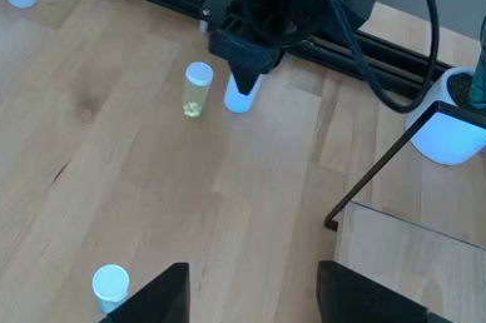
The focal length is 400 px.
**Fingertips to the cap at [112, 278]: how far? Answer in a sentence.**
The cap at [112, 278] is 21.2 centimeters away.

